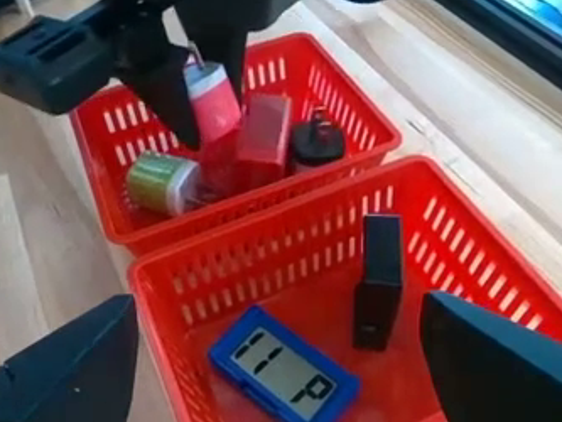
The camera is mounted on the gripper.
Let's figure out how wide the small display seen at (289, 378) is.
Approximately 3.3 centimeters.
how long is the small display seen at (289, 378)
Approximately 6.1 centimeters.
How far does the small display seen at (289, 378) lie from the point of view of this shot?
Approximately 24.3 centimeters.
